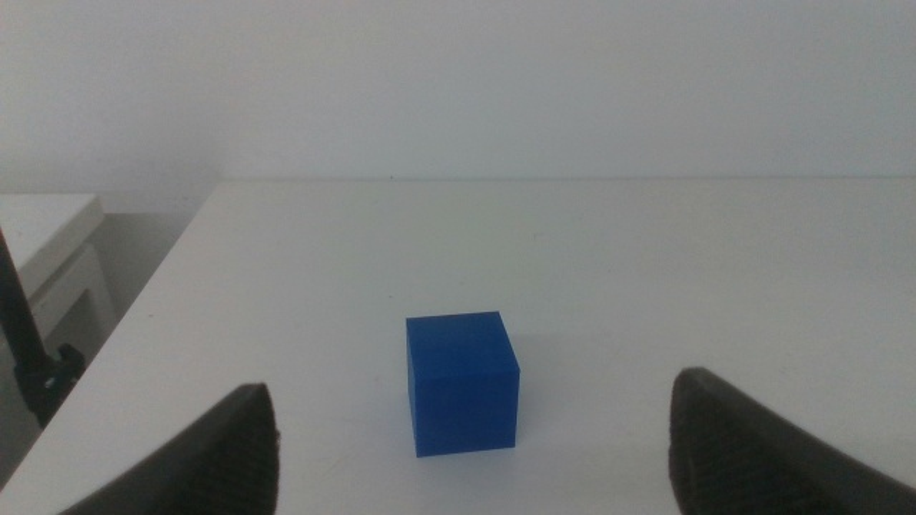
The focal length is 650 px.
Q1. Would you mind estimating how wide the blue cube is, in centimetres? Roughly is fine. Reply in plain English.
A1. 5 cm, roughly.

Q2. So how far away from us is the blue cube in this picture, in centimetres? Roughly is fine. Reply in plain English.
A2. It's roughly 31 cm from the lens.

